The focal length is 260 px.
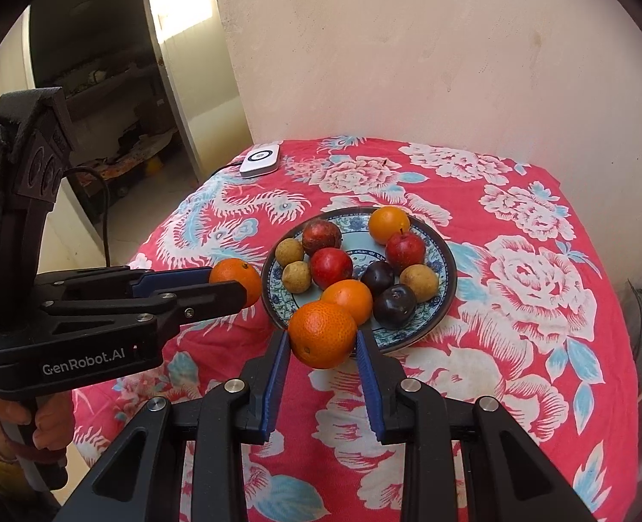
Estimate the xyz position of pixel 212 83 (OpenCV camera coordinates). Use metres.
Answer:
(-0.667, -1.089, 1.250)

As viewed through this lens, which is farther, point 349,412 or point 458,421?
point 349,412

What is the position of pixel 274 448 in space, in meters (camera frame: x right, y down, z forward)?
(-0.027, 0.108, 0.122)

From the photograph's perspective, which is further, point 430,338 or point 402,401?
point 430,338

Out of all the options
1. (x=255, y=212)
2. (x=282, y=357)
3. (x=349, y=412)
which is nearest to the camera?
(x=282, y=357)

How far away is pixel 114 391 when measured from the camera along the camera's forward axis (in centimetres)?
15.3

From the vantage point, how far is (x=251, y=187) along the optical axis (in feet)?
1.158

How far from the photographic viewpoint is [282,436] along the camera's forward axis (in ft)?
0.420

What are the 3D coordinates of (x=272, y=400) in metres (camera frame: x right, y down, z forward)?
(-0.016, 0.045, 0.076)

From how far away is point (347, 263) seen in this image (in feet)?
0.605

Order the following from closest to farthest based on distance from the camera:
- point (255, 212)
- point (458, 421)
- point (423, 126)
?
point (458, 421)
point (255, 212)
point (423, 126)

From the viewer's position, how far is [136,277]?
0.446 ft

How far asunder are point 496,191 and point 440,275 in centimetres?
18.7

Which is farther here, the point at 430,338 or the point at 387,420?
the point at 430,338

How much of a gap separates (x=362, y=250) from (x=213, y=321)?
0.138 meters

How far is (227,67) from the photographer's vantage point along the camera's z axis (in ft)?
4.232

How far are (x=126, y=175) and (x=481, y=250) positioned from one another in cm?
317.0

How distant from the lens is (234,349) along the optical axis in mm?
176

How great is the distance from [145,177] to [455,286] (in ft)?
10.534

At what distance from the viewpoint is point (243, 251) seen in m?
0.255

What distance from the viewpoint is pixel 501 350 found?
13.8cm

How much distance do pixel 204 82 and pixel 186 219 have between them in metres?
1.422

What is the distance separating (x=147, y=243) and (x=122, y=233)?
1.846 m
